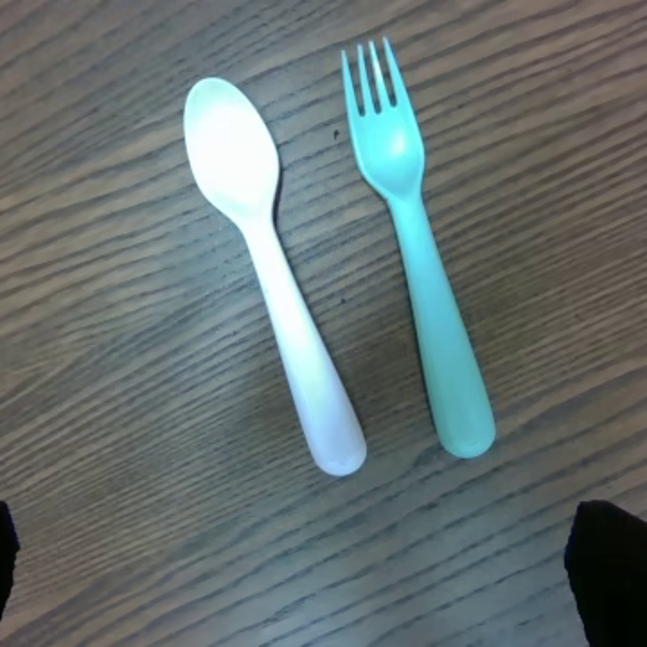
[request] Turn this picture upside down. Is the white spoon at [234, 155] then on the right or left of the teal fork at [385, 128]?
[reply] right
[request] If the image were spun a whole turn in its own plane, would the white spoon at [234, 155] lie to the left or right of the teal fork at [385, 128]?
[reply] left
